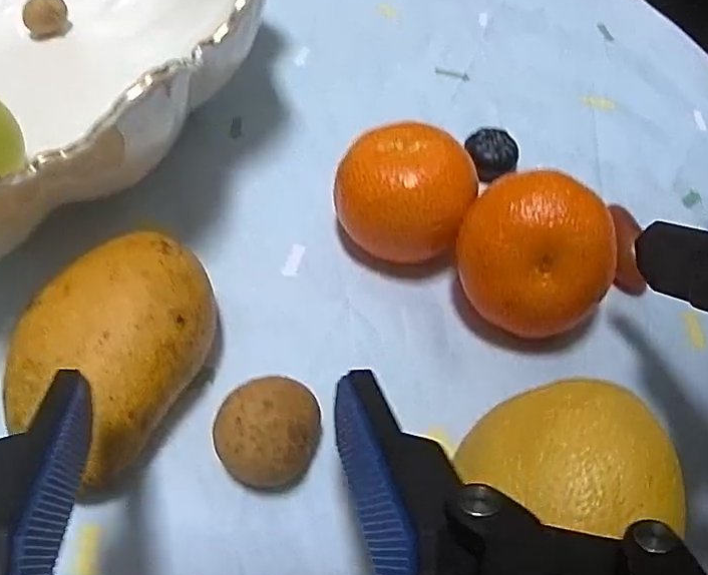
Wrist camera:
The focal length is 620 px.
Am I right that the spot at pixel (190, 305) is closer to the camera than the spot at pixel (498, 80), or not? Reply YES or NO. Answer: YES
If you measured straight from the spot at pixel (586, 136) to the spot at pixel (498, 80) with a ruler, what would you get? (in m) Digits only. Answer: 0.047
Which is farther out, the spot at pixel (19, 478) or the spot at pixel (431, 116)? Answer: spot at pixel (431, 116)
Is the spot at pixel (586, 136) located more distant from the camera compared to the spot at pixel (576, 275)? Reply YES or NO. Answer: YES
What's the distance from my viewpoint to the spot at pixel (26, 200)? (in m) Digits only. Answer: 0.141
